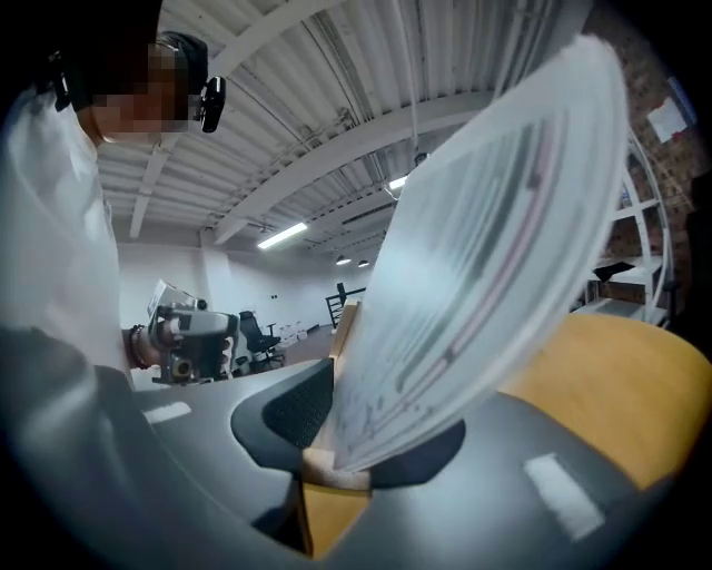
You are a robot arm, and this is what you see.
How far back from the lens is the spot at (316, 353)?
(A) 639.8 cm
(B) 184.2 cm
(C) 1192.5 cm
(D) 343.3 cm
(D) 343.3 cm
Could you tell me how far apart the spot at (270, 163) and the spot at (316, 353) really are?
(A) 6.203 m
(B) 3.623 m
(B) 3.623 m
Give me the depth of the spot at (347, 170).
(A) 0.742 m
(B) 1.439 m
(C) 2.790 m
(C) 2.790 m
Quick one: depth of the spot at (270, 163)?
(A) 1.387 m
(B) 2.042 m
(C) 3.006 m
(B) 2.042 m
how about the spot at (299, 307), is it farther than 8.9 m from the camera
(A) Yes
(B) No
(B) No
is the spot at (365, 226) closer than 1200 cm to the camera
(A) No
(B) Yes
(B) Yes
